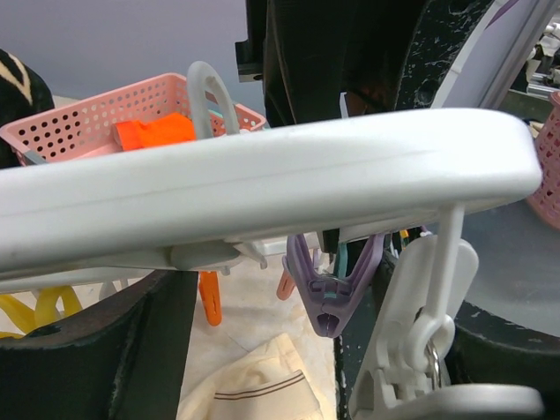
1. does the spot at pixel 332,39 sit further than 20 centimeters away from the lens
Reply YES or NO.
NO
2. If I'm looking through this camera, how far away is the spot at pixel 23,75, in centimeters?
Approximately 49.4 centimeters
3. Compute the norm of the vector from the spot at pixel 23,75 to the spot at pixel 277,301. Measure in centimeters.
Approximately 43.7 centimeters
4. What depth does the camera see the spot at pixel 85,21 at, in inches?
Approximately 27.0 inches
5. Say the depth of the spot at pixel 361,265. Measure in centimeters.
Approximately 14.0 centimeters
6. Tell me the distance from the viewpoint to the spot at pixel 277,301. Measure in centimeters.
Approximately 45.0 centimeters
